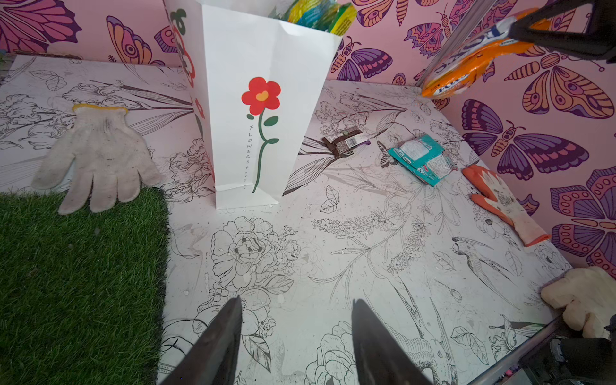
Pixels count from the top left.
Compute the lateral displacement of the white glove located at [107, 150] from the center of the fingertips. The left/right displacement of the white glove located at [107, 150] relative to the tool tip is 30.4 centimetres left.
Compute the lateral displacement of the white paper bag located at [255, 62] from the center of the fingertips. The left/right displacement of the white paper bag relative to the tool tip is 3.3 centimetres left.
How far does the hand need to go straight ahead to be even with the white glove located at [107, 150]? The axial distance from the jaws to the white glove located at [107, 150] is 28.7 centimetres.
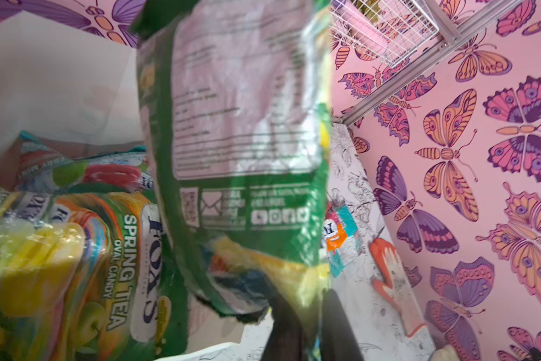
Compute the lateral displacement of the green packet located at [234, 72] from the center of the fingertips. The left/right displacement of the green packet located at [234, 72] relative to the tool tip is 2.0 centimetres left.
How far does the hand need to go straight ahead to be even with the green packet located at [234, 72]? The axial distance from the jaws to the green packet located at [234, 72] is 1.4 centimetres.
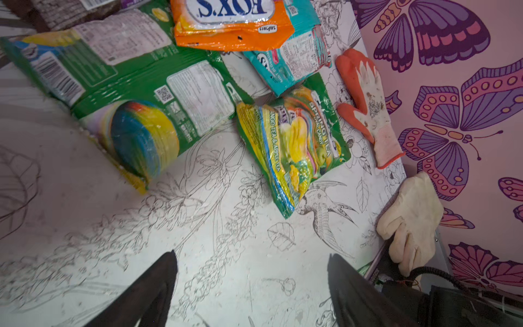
Compute the lateral displacement of the green packet located at [148, 92] from the center of the fingertips. The left/right displacement of the green packet located at [148, 92] relative to the tool tip is 8.2 centimetres left.
How far does the hand need to go straight ahead to be even with the teal packet located at [286, 65]? The axial distance from the jaws to the teal packet located at [286, 65] is 21.1 centimetres.
